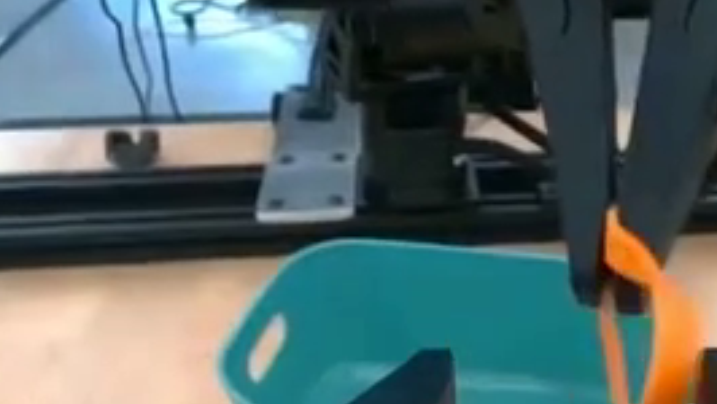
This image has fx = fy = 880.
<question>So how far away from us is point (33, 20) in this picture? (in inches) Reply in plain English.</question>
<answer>The distance from the camera to point (33, 20) is 147.0 inches.</answer>
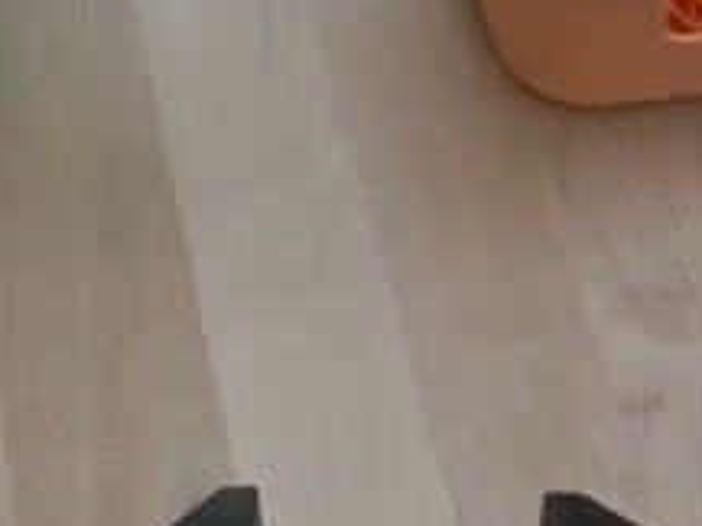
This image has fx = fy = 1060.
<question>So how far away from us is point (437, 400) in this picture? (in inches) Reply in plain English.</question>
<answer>The distance from the camera to point (437, 400) is 9.6 inches.</answer>
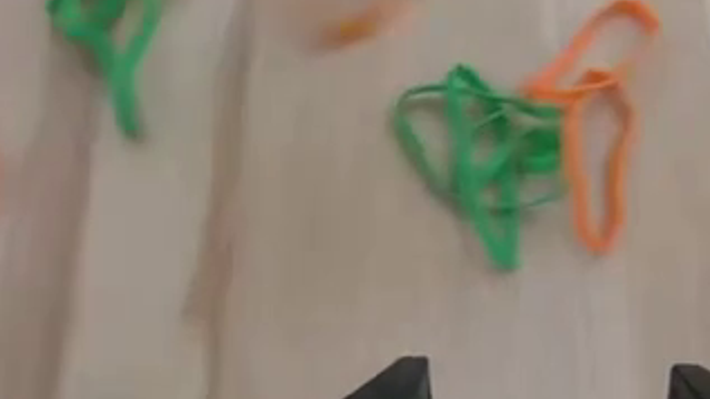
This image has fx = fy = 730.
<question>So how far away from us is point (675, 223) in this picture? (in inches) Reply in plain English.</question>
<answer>The distance from the camera to point (675, 223) is 10.2 inches.</answer>
